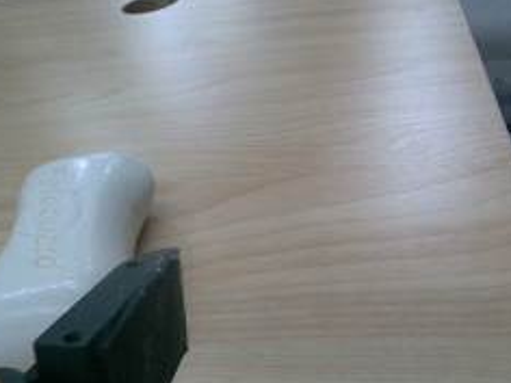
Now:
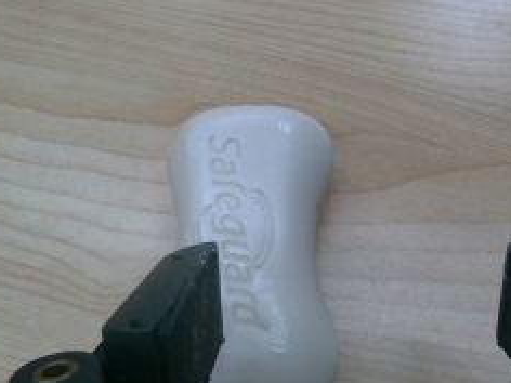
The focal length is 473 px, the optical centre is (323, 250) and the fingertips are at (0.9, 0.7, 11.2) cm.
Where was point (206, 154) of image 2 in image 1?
[39, 179]
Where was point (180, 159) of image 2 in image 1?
[20, 189]
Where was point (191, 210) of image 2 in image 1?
[20, 213]
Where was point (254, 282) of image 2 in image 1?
[58, 241]
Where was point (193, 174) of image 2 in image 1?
[27, 193]
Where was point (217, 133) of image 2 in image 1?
[51, 167]
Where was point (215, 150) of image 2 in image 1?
[46, 176]
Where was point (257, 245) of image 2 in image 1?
[66, 220]
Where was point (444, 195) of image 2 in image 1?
[256, 202]
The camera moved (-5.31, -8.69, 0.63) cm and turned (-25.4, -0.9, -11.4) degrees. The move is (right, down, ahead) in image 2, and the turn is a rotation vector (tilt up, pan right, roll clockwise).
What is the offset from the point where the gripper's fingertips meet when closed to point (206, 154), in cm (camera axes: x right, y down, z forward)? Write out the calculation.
Match in image 1: (39, 179)
Lens distortion: small
Without the rotation = (39, 179) rotated by (25.4, 0.9, 11.4) degrees = (34, -138)
Shift in y = -138 - 154 = -292 px
Pixels from centre = -138 - 250 = -388 px
Depth = (focal length * move down - pixels from centre * move ahead) / shift = (473 * (-8.69) - (-388) * 0.63) / (-292) = (-4110.37 - (-244.44)) / (-292) = -3865.93 / (-292) = 13.2 cm
Right of the camera = (x - centre x) * depth / focal length = (206 - 323) * 13.2 / 473 = -3.3 cm
Down from the camera = (y - centre y) * depth / focal length = (154 - 250) * 13.2 / 473 = -2.7 cm
Offset = (right, down, depth) - fingertips = (-3.3, -2.7, 13.2) - (0.9, 0.7, 11.2) = (-4.2, -3.4, 2.0) cm
Is that point where the fingertips would close? no
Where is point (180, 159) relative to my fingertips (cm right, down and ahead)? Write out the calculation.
Match in image 1: (20, 189)
Lens distortion: small
Without the rotation = (20, 189) rotated by (25.4, 0.9, 11.4) degrees = (12, -128)
Shift in y = -128 - 159 = -287 px
Pixels from centre = -128 - 250 = -378 px
Depth = (focal length * move down - pixels from centre * move ahead) / shift = (473 * (-8.69) - (-378) * 0.63) / (-287) = (-4110.37 - (-238.14)) / (-287) = -3872.23 / (-287) = 13.5 cm
Right of the camera = (x - centre x) * depth / focal length = (180 - 323) * 13.5 / 473 = -4.1 cm
Down from the camera = (y - centre y) * depth / focal length = (159 - 250) * 13.5 / 473 = -2.6 cm
Offset = (right, down, depth) - fingertips = (-4.1, -2.6, 13.5) - (0.9, 0.7, 11.2) = (-5.0, -3.3, 2.3) cm
Is that point where the fingertips would close? no
